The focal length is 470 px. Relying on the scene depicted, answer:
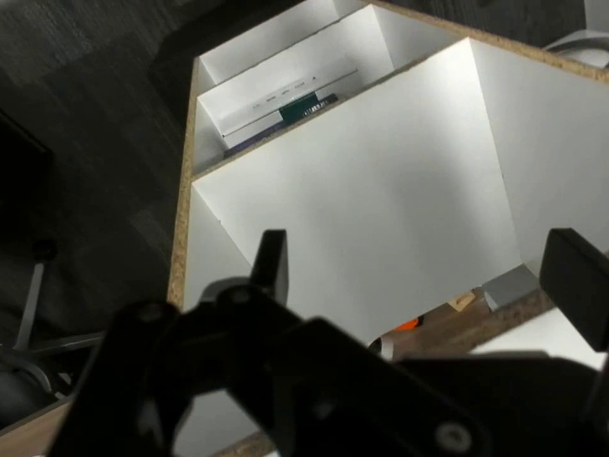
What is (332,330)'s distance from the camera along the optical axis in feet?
0.302

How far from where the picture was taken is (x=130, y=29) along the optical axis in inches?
47.23

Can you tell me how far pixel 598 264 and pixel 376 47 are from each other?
564 millimetres

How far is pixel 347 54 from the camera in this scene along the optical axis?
24.87 inches

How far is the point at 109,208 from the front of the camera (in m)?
1.400

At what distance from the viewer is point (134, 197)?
139.7 cm

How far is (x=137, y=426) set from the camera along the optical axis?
7.7 cm

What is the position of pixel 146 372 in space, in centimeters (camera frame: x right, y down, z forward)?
(-2.9, 2.7, 8.9)

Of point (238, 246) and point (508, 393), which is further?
point (238, 246)

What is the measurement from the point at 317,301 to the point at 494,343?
32.7 centimetres

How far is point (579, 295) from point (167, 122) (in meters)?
1.304

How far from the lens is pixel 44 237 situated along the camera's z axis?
1410 mm

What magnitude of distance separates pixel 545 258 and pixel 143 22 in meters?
1.262

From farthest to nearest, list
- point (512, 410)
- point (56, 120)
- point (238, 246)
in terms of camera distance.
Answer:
1. point (56, 120)
2. point (238, 246)
3. point (512, 410)

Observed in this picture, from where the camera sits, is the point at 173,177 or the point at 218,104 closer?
the point at 218,104

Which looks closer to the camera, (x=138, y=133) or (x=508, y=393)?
(x=508, y=393)

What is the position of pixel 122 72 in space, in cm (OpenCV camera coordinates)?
(-46.8, -40.2, 124.4)

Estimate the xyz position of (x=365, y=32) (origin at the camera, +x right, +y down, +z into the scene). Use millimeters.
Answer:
(81, -263, 620)

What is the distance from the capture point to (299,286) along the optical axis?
50.1cm

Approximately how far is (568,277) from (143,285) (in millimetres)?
1533

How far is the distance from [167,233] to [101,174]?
0.252m

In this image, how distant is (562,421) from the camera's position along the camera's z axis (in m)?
0.074

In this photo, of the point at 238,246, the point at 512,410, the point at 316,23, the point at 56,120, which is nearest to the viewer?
the point at 512,410
